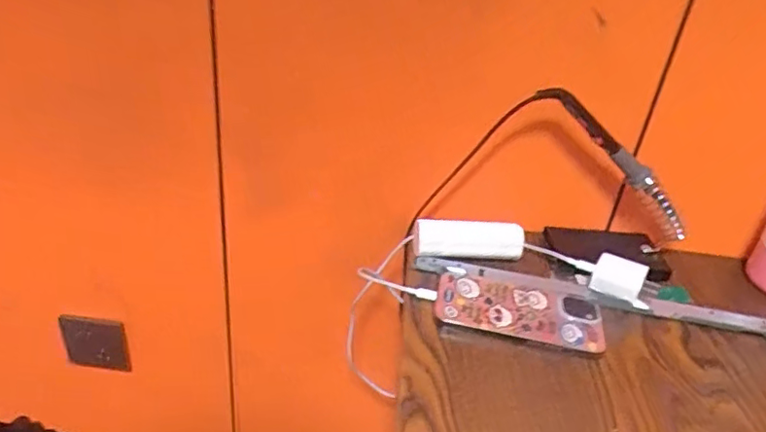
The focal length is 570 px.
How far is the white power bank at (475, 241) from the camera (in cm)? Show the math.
Edge pixels: (413, 237), (524, 241)
Physical size ≈ 11.1 cm
Apparent size = sqrt((524 - 413)^2 + (241 - 237)^2) = 111 px
Depth = focal length * physical size / apparent size = 570 * 11.1 / 111 = 57.0 cm
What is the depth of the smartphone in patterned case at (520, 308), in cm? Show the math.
Edge pixels: (436, 296), (603, 331)
Physical size ≈ 15.4 cm
Apparent size = sqrt((603 - 436)^2 + (331 - 296)^2) = 171 px
Depth = focal length * physical size / apparent size = 570 * 15.4 / 171 = 51.3 cm
